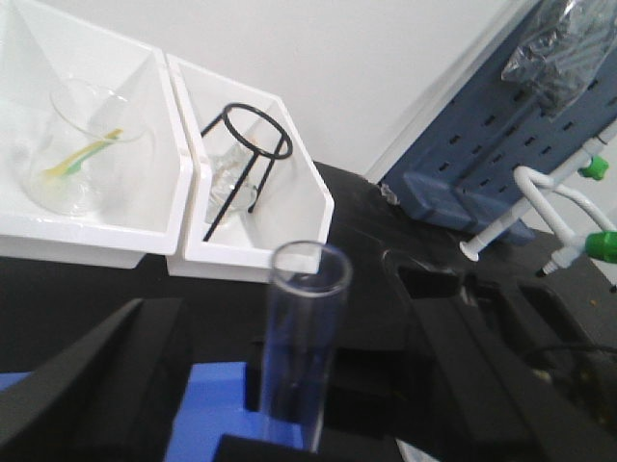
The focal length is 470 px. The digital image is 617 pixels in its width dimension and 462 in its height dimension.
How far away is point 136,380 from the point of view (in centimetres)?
8.3

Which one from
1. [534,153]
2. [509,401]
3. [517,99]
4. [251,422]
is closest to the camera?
[509,401]

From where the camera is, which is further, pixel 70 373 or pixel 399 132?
pixel 399 132

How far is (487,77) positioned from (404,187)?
21.8 cm

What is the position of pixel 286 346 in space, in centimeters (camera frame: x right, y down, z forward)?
(-0.2, 3.4, 11.9)

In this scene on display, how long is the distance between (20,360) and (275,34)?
0.466 m

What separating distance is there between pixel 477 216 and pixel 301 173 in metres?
0.523

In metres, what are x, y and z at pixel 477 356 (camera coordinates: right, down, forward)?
(0.032, 0.026, 0.086)

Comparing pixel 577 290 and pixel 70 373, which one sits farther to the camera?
pixel 577 290

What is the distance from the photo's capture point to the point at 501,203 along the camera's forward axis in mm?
1043

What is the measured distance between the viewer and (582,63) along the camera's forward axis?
0.711 m

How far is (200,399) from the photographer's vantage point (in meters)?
0.373

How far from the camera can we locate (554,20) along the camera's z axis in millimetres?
653

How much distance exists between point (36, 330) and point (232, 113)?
0.333 meters

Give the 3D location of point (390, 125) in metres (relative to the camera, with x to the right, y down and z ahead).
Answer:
(0.159, -0.146, 0.805)

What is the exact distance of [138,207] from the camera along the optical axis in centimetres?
42.9

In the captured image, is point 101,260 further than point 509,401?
Yes

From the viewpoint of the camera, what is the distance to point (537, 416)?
2.80 inches

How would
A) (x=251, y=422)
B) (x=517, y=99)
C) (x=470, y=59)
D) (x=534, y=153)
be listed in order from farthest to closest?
(x=534, y=153)
(x=517, y=99)
(x=470, y=59)
(x=251, y=422)

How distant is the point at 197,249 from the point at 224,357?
0.333ft

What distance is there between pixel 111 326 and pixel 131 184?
0.368 meters

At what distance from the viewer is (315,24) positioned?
2.042ft

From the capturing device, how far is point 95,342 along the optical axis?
0.291 feet
